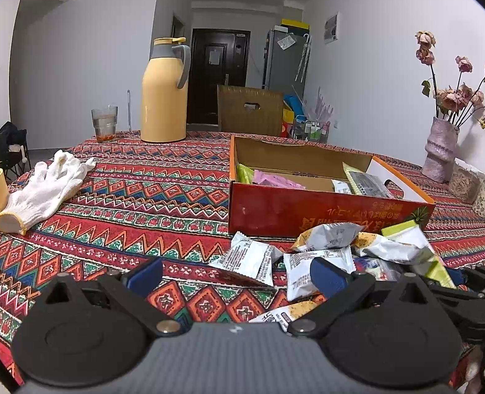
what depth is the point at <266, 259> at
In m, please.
0.22 m
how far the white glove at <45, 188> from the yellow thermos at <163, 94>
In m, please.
0.40 m
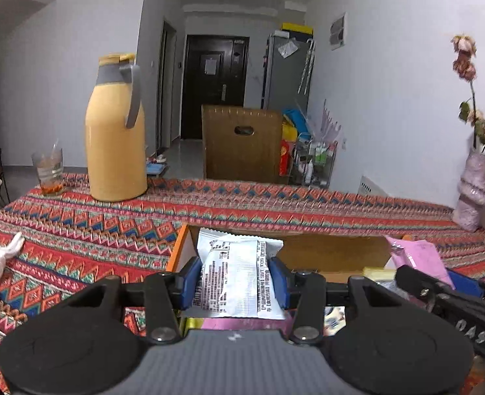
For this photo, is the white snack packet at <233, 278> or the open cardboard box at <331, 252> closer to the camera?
The white snack packet
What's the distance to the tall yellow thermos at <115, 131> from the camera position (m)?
0.42 m
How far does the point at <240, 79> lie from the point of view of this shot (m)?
4.31 m
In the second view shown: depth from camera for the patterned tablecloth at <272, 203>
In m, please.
0.54 m
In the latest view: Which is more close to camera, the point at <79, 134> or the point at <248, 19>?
The point at <79, 134>
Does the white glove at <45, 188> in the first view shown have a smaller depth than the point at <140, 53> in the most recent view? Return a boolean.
True
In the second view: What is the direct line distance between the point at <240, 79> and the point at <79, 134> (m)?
3.11 m
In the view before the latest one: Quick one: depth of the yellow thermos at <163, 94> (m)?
0.56 m
